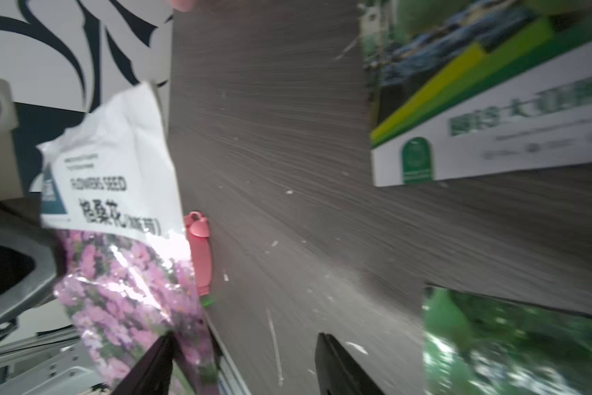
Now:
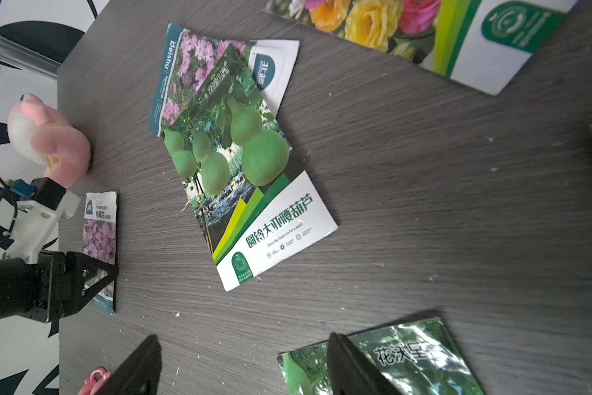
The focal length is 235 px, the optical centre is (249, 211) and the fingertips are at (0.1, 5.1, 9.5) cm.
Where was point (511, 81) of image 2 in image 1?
out of view
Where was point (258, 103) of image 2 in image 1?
out of view
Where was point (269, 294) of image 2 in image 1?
[454, 211]
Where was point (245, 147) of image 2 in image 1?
out of view
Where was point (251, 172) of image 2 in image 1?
out of view
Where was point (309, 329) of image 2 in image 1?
[511, 280]
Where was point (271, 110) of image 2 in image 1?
out of view
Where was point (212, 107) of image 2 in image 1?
out of view
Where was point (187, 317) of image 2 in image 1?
[301, 198]
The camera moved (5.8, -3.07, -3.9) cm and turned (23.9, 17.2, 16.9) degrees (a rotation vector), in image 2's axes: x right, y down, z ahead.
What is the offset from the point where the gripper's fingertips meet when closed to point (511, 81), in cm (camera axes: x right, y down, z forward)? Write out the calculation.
Same point in image 1: out of view, so can't triangulate
Depth ≈ 11.2 cm
Right of the camera ≈ 12.5 cm
Down from the camera ≈ -5.8 cm
From the fingertips = (right, down, depth) - fingertips = (12.5, -5.8, 11.2) - (0.1, 5.1, 9.5) = (12.4, -10.9, 1.7) cm
Between the fingers? no
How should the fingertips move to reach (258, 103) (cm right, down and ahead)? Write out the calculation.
Same point in image 1: out of view, so can't triangulate
Depth ≈ 19.3 cm
Right of the camera ≈ 0.7 cm
Down from the camera ≈ -8.3 cm
From the fingertips = (right, down, depth) - fingertips = (0.7, -8.3, 19.3) - (0.1, 5.1, 9.5) = (0.6, -13.4, 9.8) cm
Between the fingers? no
